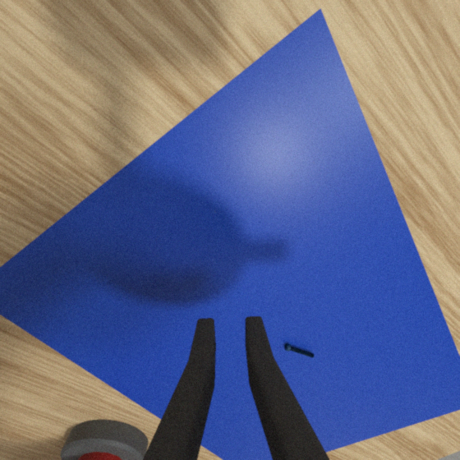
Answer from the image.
Prompt: How far in front of the end effector tip, along its axis, is the bolt at 297,350?
Response: 5.2 cm

Prompt: How much more forward travel do the fingers need to be level with the surface at 272,15?
Response: 5.6 cm

Prompt: What's the left/right, up/down, in/out move that gets the jaws onto the surface at 453,241?
Response: right by 15.8 cm; up by 2.2 cm; forward by 5.5 cm

Prompt: how far is the hand from the surface at 121,206 at the finger tips
Response: 10.2 cm

